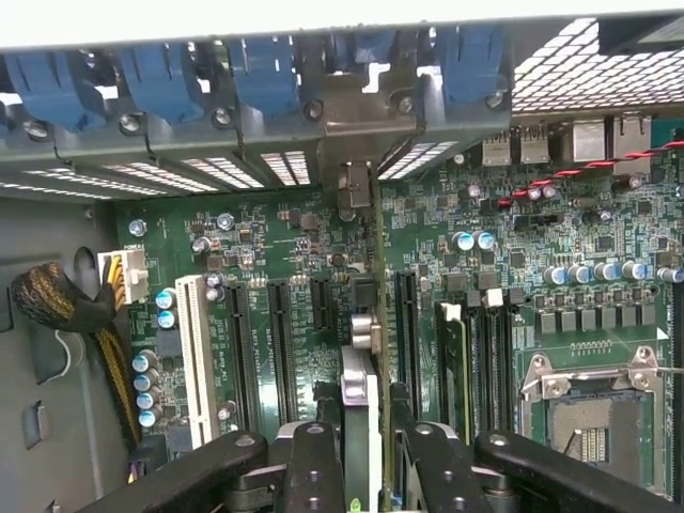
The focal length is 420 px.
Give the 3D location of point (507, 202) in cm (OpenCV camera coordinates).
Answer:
(7.5, -2.7, 18.9)

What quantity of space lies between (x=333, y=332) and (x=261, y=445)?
112mm

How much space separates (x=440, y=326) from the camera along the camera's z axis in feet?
0.674

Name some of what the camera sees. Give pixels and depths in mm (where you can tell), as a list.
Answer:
- gpu (370, 353)
- glossy green motherboard (513, 267): 211 mm

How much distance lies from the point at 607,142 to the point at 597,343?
102mm

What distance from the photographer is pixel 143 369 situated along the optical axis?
20.0 centimetres

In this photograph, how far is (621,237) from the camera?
21.2 centimetres

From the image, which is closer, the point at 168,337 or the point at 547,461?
the point at 547,461

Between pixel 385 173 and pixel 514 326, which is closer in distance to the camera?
pixel 385 173

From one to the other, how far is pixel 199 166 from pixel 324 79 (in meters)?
0.048

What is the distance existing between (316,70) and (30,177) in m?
0.087

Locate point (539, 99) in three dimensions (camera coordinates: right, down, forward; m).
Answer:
(0.073, -0.059, 0.153)

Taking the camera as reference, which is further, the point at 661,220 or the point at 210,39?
the point at 661,220

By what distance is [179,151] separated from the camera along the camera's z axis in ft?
0.325

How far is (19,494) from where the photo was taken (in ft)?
0.456

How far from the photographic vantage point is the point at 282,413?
0.687 feet

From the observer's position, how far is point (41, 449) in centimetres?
15.0

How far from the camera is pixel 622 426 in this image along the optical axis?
0.218 metres
